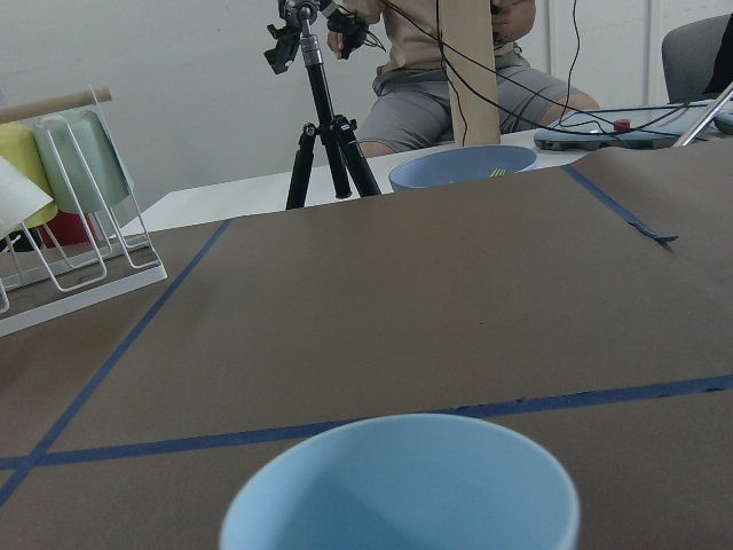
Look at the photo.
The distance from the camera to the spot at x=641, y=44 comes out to two hundred twenty-seven centimetres.
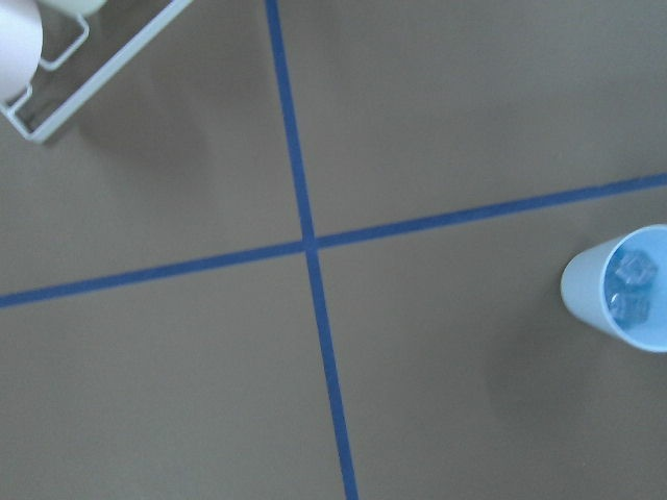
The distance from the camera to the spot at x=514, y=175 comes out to thirty-eight centimetres.
